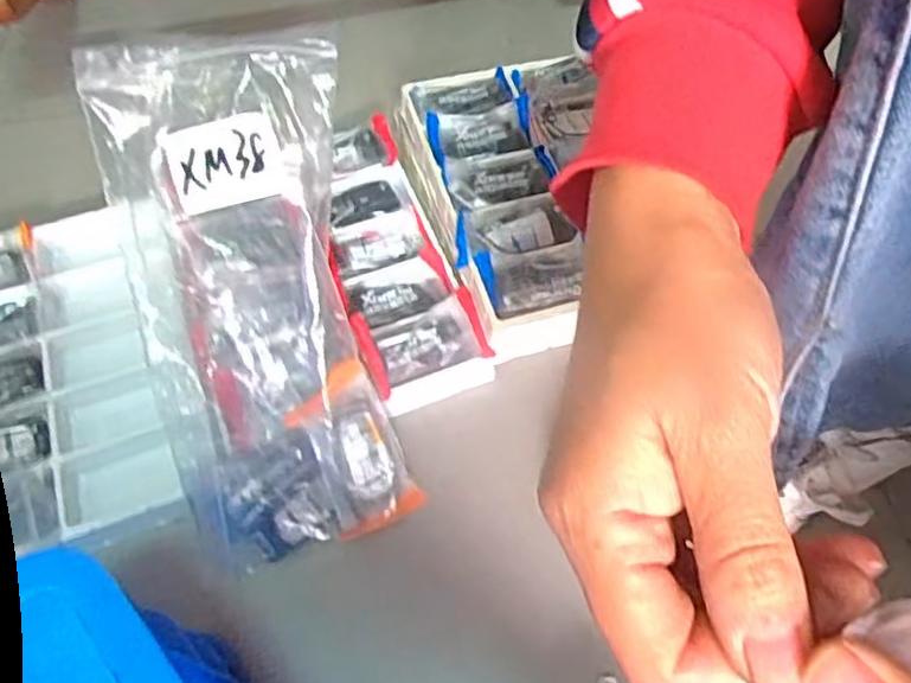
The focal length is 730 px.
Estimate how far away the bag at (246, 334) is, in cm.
39.5
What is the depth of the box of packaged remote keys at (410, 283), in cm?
52.2
